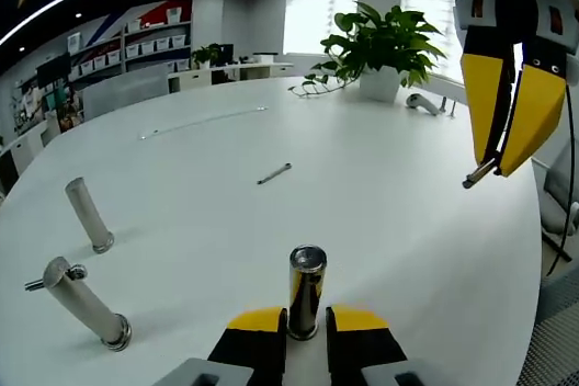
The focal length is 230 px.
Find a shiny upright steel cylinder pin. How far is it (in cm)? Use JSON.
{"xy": [306, 273], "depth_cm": 8.1}
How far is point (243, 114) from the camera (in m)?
0.454
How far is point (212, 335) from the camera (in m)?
0.109
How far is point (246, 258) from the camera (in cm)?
15.7
